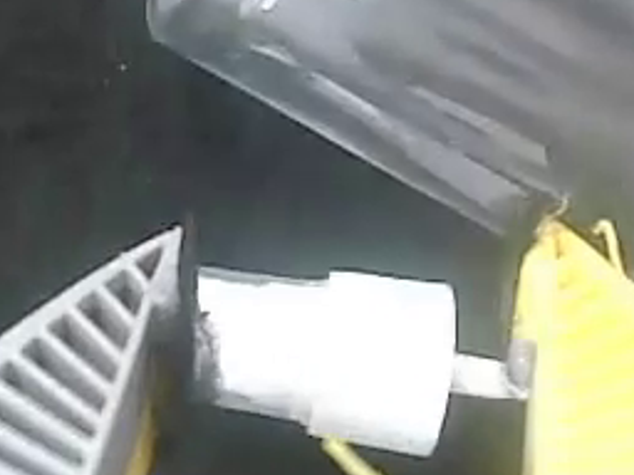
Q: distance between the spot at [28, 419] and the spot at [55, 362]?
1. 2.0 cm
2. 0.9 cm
2

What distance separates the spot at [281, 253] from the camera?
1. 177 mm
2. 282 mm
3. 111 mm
1

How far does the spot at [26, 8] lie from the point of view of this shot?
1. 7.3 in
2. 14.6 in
1

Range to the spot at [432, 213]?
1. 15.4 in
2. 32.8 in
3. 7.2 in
3

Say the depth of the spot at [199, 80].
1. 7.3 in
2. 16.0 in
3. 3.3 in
1

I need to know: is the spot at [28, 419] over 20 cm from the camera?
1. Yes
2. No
2

